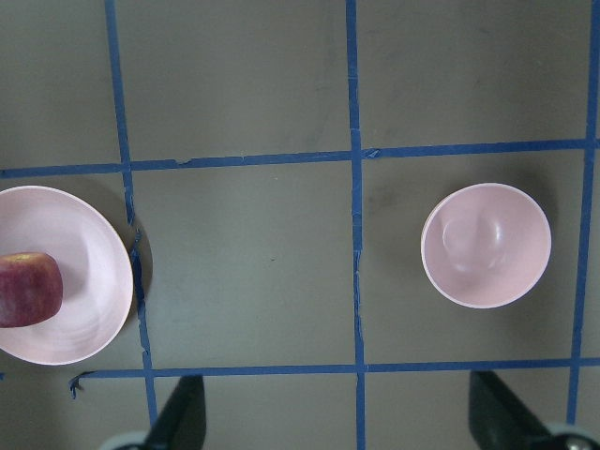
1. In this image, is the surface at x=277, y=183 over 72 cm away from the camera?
Nope
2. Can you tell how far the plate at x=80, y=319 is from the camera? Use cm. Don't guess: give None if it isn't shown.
Looks like 48.0 cm.
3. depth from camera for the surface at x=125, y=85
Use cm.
Estimated at 44.0 cm.
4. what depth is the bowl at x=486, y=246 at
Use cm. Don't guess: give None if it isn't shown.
It's 44.8 cm away.
